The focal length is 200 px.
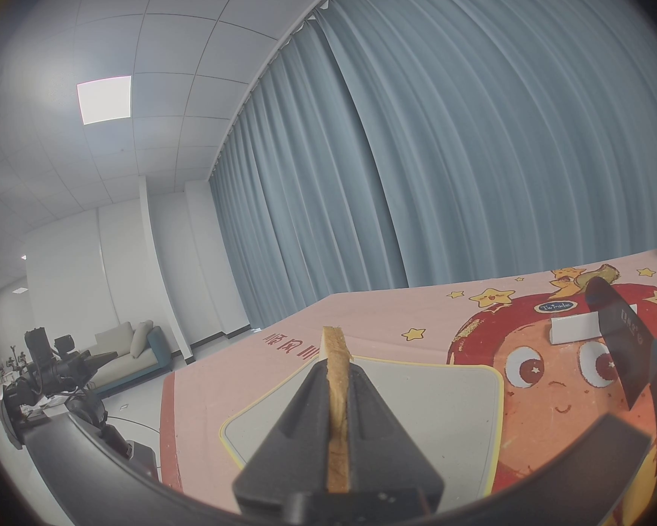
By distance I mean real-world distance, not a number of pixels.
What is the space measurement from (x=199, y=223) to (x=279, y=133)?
2395mm

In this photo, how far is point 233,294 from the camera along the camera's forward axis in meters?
3.164

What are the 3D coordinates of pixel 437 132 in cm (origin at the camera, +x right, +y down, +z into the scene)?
(48.4, -59.5, 70.2)

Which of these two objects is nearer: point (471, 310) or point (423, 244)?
point (471, 310)

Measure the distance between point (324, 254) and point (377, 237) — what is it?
489 millimetres

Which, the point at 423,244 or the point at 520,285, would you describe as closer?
the point at 520,285

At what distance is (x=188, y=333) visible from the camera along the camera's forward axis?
278.7 centimetres

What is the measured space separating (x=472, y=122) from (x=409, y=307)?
823mm

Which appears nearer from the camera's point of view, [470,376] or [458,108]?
[470,376]

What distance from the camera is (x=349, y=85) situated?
879 millimetres

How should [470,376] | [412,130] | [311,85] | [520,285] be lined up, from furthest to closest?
[311,85], [412,130], [520,285], [470,376]

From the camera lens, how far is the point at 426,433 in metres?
0.109

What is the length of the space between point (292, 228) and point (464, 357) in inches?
62.00

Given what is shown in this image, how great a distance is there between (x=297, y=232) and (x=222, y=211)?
2.007 m

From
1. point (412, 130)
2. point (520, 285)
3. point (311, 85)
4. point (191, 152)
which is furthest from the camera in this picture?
point (191, 152)

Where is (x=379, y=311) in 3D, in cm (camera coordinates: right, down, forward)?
(11.2, 10.5, 41.0)

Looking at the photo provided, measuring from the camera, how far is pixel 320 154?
47.00 inches

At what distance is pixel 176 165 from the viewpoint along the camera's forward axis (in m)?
2.367

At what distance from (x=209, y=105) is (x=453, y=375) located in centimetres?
279.4

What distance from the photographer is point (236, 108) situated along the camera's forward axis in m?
1.836

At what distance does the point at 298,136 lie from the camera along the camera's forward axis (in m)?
1.305

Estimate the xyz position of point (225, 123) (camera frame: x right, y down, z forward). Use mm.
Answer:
(-1328, -1769, 2008)

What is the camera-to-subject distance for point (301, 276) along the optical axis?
5.601 feet
